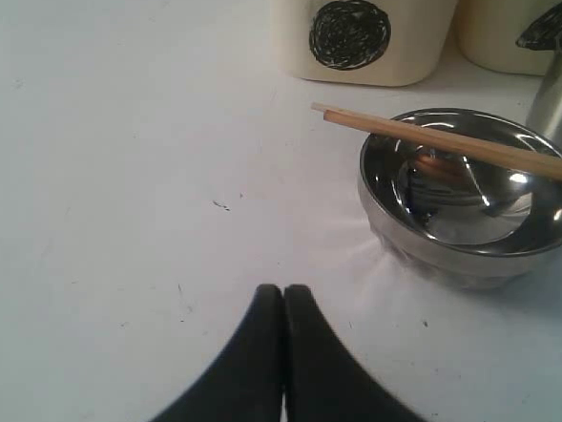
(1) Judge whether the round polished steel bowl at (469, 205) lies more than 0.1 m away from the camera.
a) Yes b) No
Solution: a
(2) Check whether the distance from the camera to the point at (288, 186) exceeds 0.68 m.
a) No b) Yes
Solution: a
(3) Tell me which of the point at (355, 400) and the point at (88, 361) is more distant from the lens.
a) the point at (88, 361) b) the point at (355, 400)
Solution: a
